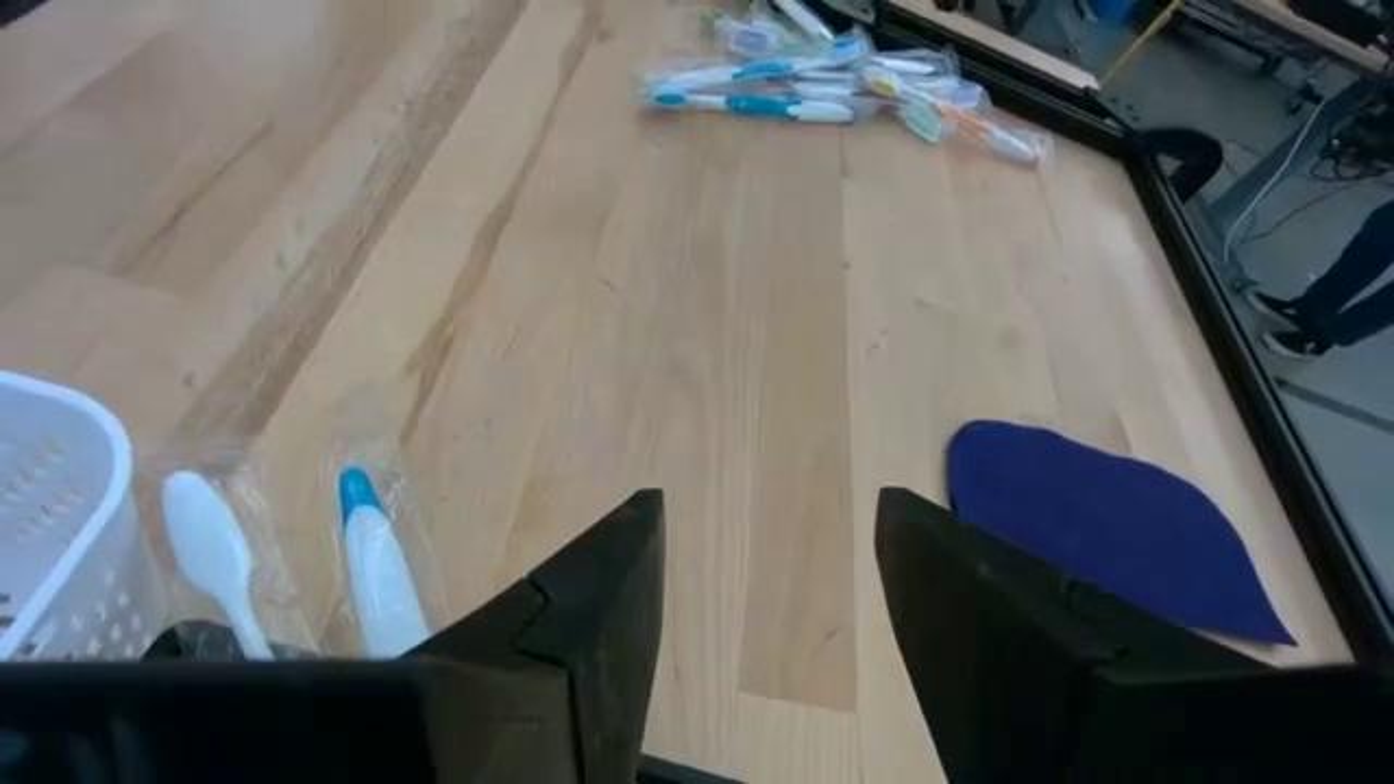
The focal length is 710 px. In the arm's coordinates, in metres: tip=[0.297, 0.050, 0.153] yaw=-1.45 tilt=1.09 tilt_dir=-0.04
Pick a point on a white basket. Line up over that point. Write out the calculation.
White basket: pixel (83, 602)
Going straight down, the gripper lands at: (587, 753)
Error right in the picture ≈ -0.117 m
Error up in the picture ≈ 0.002 m
Picture right, in the arm's axes = (cos(yaw), sin(yaw)) = (cos(-1.45), sin(-1.45)) = (0.121, -0.993)
Picture up, in the arm's axes = (-sin(yaw), cos(yaw)) = (0.993, 0.121)
Move = error right × picture right + error up × picture up = -0.117 × (0.121, -0.993) + 0.002 × (0.993, 0.121) = (-0.012, 0.116) m
New position = tip + move = (0.297, 0.050) + (-0.012, 0.116) = (0.285, 0.166) m
Distance to move = √((-0.012)² + 0.116²) = 0.117 m
Already lined up (within 0.02 m)? 0.117 ≥ 0.02, so no
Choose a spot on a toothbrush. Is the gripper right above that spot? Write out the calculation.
Toothbrush: pixel (395, 628)
Going straight down, the gripper lands at: (587, 753)
Error right in the picture ≈ -0.059 m
Error up in the picture ≈ 0.009 m
Picture right, in the arm's axes = (cos(yaw), sin(yaw)) = (cos(-1.45), sin(-1.45)) = (0.121, -0.993)
Picture up, in the arm's axes = (-sin(yaw), cos(yaw)) = (0.993, 0.121)
Move = error right × picture right + error up × picture up = -0.059 × (0.121, -0.993) + 0.009 × (0.993, 0.121) = (0.002, 0.060) m
New position = tip + move = (0.297, 0.050) + (0.002, 0.060) = (0.299, 0.110) m
Distance to move = √(0.002² + 0.060²) = 0.060 m
Lined up (within 0.02 m)? 0.060 ≥ 0.02, so no
